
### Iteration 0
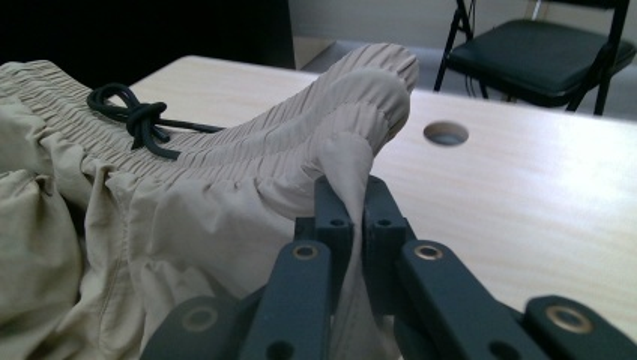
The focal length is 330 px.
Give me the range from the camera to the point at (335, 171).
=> 3.9 inches
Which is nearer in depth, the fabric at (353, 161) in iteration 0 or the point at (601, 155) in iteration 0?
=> The fabric at (353, 161) in iteration 0

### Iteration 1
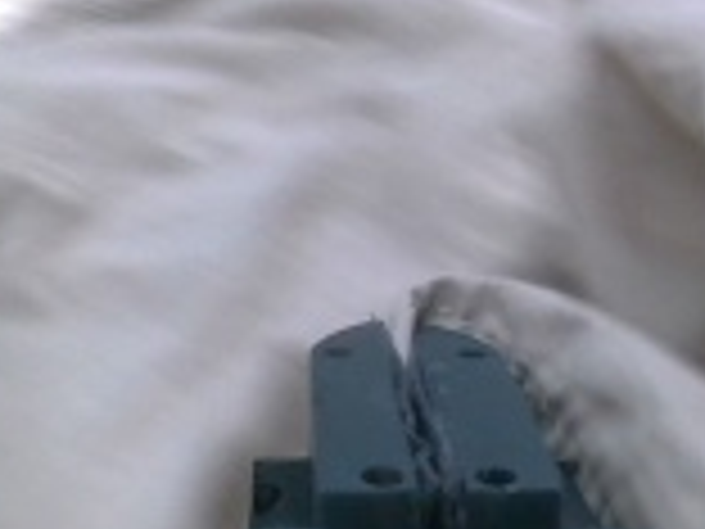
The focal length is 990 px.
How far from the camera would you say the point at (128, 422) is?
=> 9.6 inches
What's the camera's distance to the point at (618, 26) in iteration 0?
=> 27.6 inches
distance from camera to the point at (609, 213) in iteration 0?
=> 10.6 inches
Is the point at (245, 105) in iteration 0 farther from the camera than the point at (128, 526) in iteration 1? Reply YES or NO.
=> YES
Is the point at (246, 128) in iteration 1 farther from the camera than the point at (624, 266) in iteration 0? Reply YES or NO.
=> YES
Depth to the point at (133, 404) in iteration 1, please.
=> 9.7 inches
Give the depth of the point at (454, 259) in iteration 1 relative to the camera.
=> 10.6 inches
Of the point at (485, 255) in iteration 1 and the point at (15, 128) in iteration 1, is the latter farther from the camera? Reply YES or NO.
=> YES
